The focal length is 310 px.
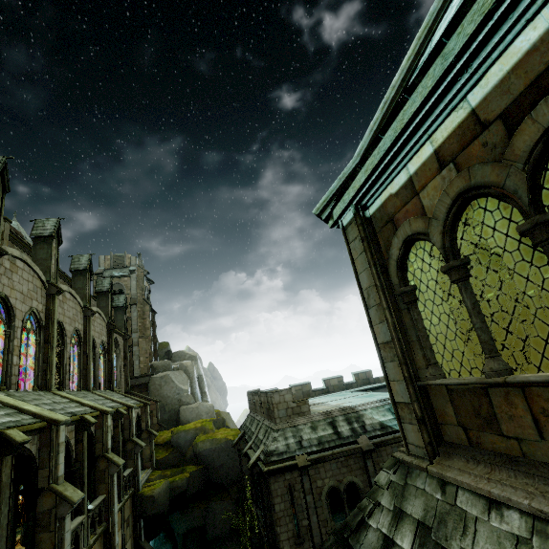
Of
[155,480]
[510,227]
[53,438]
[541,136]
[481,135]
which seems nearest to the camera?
[541,136]

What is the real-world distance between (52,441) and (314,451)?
1248 cm

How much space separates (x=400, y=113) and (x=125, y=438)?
84.7ft

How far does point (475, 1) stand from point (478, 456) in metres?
4.44

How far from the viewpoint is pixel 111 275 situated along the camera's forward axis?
4039cm

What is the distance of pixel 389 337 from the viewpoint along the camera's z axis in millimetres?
4583

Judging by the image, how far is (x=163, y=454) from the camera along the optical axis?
28379mm

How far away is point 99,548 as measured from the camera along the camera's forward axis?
14.5 m

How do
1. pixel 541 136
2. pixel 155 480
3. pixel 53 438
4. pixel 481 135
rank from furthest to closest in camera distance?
pixel 155 480
pixel 53 438
pixel 481 135
pixel 541 136

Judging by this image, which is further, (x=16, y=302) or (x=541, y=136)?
(x=16, y=302)

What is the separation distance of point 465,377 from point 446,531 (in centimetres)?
163

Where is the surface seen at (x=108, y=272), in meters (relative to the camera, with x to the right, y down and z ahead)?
(-22.63, -0.32, 41.16)

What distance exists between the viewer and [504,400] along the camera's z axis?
3.10 metres

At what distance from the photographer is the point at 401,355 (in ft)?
14.3

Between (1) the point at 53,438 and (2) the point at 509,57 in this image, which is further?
(1) the point at 53,438

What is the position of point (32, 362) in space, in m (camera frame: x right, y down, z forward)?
(-13.78, 5.03, 17.00)

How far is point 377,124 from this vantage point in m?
5.47

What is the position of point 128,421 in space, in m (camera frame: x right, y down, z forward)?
(-10.75, 10.82, 22.18)

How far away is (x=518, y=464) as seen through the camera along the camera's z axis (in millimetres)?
2999

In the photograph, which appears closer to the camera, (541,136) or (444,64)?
(541,136)

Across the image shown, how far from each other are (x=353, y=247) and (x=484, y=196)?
2329 mm

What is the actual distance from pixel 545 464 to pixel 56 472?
47.9 ft

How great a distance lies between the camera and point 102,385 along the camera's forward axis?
27.5 meters
